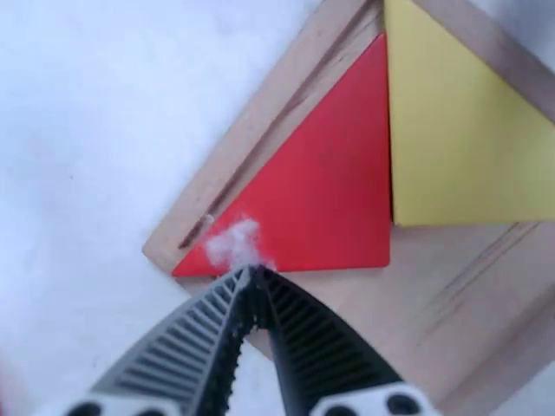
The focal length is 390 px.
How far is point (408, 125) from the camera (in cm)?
11.8
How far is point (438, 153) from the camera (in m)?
0.12
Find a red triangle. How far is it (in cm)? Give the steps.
Location: (316, 201)
Opposite edges: (276, 152), (388, 251)
Apparent span = √((388 − 276)² + (251 − 152)²) = 149 px
Actual span ≈ 4.7 cm
Distance = focal length × actual span ÷ apparent span = 390 × 4.7 ÷ 149 = 12.3 cm
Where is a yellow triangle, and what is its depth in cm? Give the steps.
Location: (473, 147)
Opposite edges: (391, 113), (533, 107)
Apparent span = √((533 − 391)² + (113 − 107)²) = 142 px
Actual span ≈ 4.0 cm
Distance = focal length × actual span ÷ apparent span = 390 × 4.0 ÷ 142 = 11.0 cm
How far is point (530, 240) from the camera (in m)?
0.12
